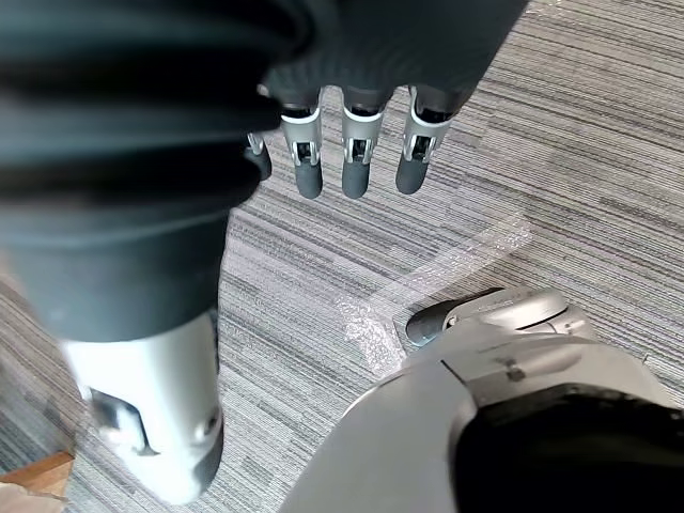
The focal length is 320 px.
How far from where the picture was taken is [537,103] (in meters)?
0.510

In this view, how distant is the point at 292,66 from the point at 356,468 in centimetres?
11.0

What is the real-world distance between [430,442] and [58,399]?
38.40 inches

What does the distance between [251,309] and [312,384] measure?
18.1 centimetres

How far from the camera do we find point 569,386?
131 millimetres

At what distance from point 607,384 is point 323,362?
47.5 cm

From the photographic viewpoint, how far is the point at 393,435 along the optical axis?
0.360ft

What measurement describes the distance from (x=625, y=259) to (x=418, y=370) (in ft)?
1.650

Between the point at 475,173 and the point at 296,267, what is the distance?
345 millimetres

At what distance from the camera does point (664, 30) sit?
47.1cm

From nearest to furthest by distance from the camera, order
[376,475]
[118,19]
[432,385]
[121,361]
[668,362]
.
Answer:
1. [118,19]
2. [121,361]
3. [376,475]
4. [432,385]
5. [668,362]

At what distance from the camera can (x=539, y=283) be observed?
49.5 centimetres

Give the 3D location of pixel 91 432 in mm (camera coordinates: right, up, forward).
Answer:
(-546, -369, 724)

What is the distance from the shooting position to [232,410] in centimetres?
61.9

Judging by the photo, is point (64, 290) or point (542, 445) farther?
point (542, 445)

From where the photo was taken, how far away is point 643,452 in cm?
9.5

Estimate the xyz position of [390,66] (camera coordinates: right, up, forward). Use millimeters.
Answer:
(12, 43, 69)

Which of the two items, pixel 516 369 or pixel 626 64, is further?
pixel 626 64

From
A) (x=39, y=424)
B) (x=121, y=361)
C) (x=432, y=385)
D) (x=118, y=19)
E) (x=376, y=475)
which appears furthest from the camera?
(x=39, y=424)

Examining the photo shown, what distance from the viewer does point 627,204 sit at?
0.473m

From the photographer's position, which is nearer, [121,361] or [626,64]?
[121,361]

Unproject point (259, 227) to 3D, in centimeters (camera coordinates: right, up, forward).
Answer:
(-14.5, 8.2, 63.1)

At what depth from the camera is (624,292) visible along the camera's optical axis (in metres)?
0.467
